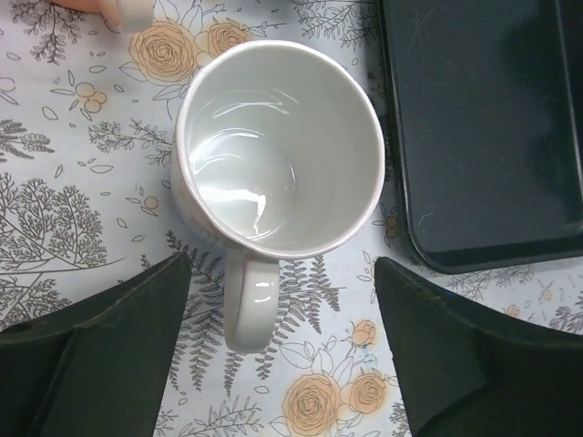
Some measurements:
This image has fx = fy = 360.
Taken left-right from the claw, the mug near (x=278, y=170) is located 0.003 metres to the left.
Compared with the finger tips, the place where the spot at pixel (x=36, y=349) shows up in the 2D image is lower.
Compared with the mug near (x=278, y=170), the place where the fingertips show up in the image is lower.
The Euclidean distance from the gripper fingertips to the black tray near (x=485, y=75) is 0.273 metres.
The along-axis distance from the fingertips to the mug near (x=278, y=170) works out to 0.073 metres.
